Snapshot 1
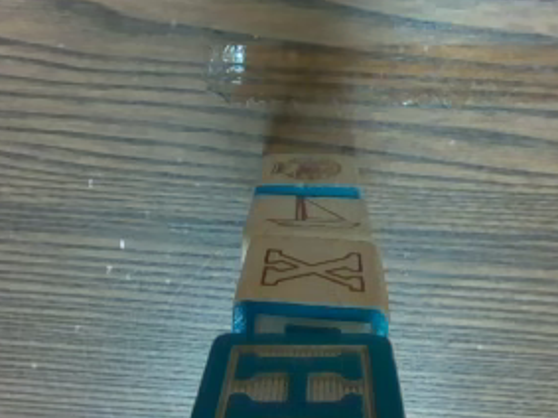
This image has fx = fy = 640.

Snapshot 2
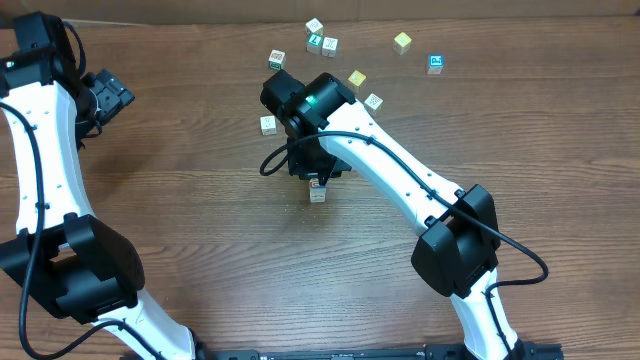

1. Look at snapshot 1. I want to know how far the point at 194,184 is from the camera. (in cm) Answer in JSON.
{"answer_cm": 20.8}
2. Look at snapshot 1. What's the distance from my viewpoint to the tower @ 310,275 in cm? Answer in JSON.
{"answer_cm": 12.8}
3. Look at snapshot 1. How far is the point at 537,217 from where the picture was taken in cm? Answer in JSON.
{"answer_cm": 20.5}
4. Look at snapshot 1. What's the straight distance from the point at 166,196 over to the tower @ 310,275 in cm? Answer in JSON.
{"answer_cm": 9.5}
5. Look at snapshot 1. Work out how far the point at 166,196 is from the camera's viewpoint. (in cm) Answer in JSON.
{"answer_cm": 21.1}
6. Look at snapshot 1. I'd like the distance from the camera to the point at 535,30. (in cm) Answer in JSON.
{"answer_cm": 18.4}
